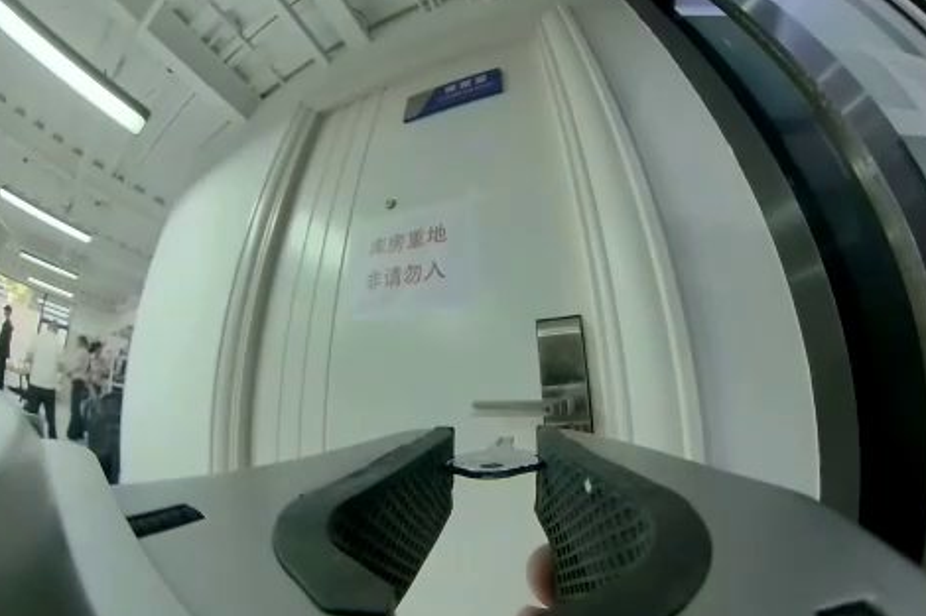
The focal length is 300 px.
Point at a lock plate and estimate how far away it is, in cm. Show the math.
Pixel: (560, 359)
Endpoints: (541, 375), (588, 372)
Span in the image = √((588 − 541)² + (375 − 372)²) = 47 px
Actual span ≈ 6.8 cm
Distance from the camera = focal length × actual span ÷ span in the image = 300 × 6.8 ÷ 47 = 43.4 cm
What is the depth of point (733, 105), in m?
0.382
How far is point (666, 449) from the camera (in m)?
0.301
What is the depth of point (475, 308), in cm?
50.3
